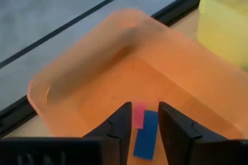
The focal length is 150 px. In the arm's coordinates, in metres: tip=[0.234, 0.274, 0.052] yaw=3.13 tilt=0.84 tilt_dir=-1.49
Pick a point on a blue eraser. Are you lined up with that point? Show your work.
Blue eraser: pixel (146, 134)
Spot straight below the gripper: (148, 126)
Error right in the picture: about -0.002 m
Error up in the picture: about -0.008 m
Picture right, in the arm's axes = (cos(yaw), sin(yaw)) = (cos(3.13), sin(3.13)) = (-1.000, 0.012)
Picture up, in the arm's axes = (-sin(yaw), cos(yaw)) = (-0.012, -1.000)
Move = error right * picture right + error up * picture up = -0.002 * (-1.000, 0.012) + (-0.008) * (-0.012, -1.000) = (0.002, 0.008) m
Target = tip + move = (0.234, 0.274) + (0.002, 0.008) = (0.236, 0.282) m
Length of the move = sqrt(0.002^2 + 0.008^2) = 0.008 m
Lined up (within 0.02 m)? 0.008 < 0.02, so yes
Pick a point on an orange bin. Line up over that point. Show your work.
Orange bin: pixel (122, 59)
Spot straight below the gripper: (148, 126)
Error right in the picture: about -0.030 m
Error up in the picture: about 0.092 m
Picture right, in the arm's axes = (cos(yaw), sin(yaw)) = (cos(3.13), sin(3.13)) = (-1.000, 0.012)
Picture up, in the arm's axes = (-sin(yaw), cos(yaw)) = (-0.012, -1.000)
Move = error right * picture right + error up * picture up = -0.030 * (-1.000, 0.012) + 0.092 * (-0.012, -1.000) = (0.029, -0.092) m
Target = tip + move = (0.234, 0.274) + (0.029, -0.092) = (0.263, 0.182) m
Length of the move = sqrt(0.029^2 + (-0.092)^2) = 0.096 m
Lined up before moving (within 0.02 m)? 0.096 >= 0.02, so no
